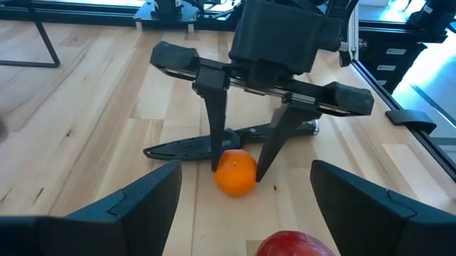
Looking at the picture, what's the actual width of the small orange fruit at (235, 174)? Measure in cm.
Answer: around 3.6cm
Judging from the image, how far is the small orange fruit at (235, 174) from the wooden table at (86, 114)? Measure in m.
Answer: around 0.206m
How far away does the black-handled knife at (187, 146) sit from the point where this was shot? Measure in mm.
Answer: around 238mm
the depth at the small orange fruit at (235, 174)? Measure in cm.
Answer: around 19.9cm
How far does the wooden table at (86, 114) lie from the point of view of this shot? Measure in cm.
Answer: around 28.1cm
